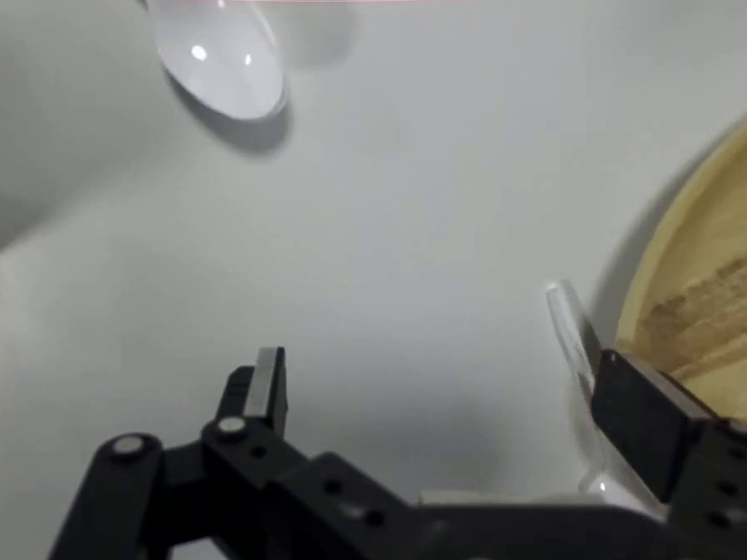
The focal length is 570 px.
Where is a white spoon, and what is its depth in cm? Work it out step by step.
Position in the image: (217, 51)
Opposite edges: (162, 60), (280, 60)
Span in the image = 280 - 162 = 118 px
Actual span ≈ 4.1 cm
Depth = focal length * actual span / span in the image = 570 * 4.1 / 118 = 19.8 cm
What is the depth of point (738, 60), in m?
0.204
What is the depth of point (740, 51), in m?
0.202
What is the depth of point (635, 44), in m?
0.203
